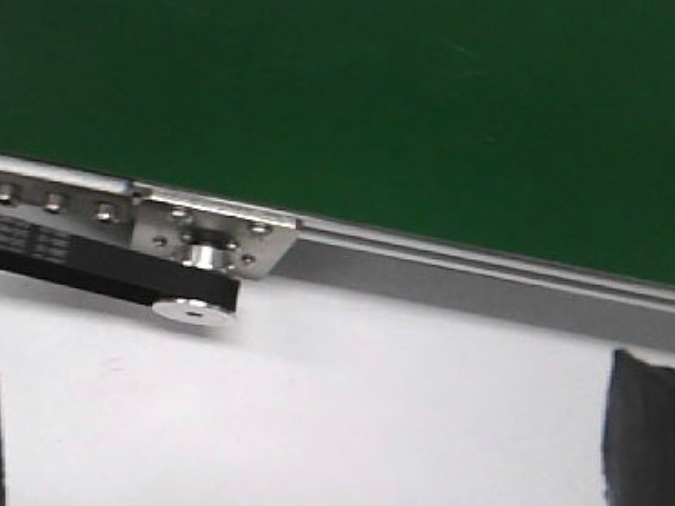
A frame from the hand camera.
1. From this vantage point, how far off is the spot at pixel x=256, y=223? Use a full sentence.
The camera's distance to the spot at pixel x=256, y=223 comes out to 26.6 centimetres.
2. From this vantage point, how far off is the spot at pixel x=247, y=213? Use a full sentence.
The camera's distance to the spot at pixel x=247, y=213 comes out to 26.3 centimetres.
3. From this vantage point, how far off is the spot at pixel x=118, y=49? Use a full sentence.
The camera's distance to the spot at pixel x=118, y=49 comes out to 26.6 centimetres.
4. From this vantage point, how far off is the spot at pixel x=283, y=276? Use a full sentence.
The camera's distance to the spot at pixel x=283, y=276 comes out to 33.6 centimetres.
5. From this vantage point, how far off is the spot at pixel x=601, y=184? Use a full sentence.
The camera's distance to the spot at pixel x=601, y=184 comes out to 29.3 centimetres.
